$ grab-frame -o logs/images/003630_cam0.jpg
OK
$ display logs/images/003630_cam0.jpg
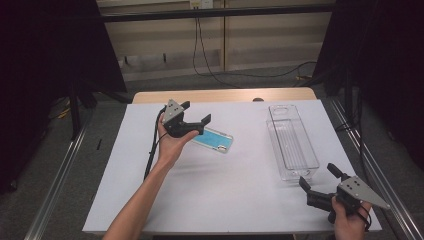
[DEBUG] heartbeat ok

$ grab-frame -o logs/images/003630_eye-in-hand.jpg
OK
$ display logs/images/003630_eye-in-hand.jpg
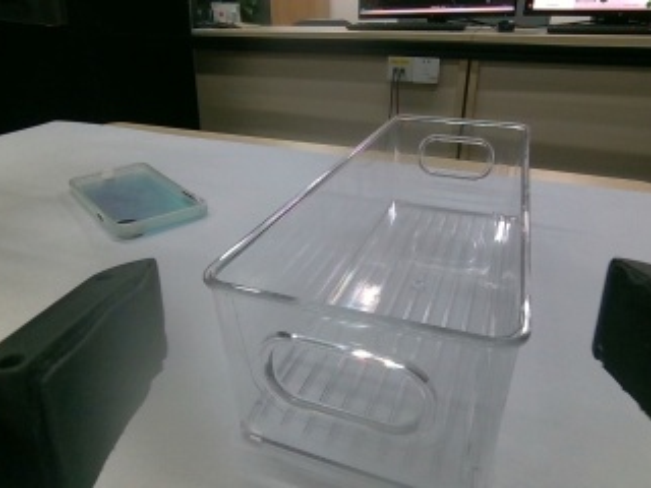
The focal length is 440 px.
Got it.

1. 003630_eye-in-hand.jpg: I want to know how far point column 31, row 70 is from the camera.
1.023 metres.
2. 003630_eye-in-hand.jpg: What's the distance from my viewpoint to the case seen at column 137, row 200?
0.389 metres.
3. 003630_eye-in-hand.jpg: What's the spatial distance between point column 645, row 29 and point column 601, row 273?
1.524 metres.
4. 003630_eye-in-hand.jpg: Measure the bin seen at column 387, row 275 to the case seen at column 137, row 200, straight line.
0.238 metres.
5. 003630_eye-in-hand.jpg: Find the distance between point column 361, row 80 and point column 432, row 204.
1.283 metres.
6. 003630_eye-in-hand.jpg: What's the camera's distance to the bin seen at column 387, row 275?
0.277 metres.
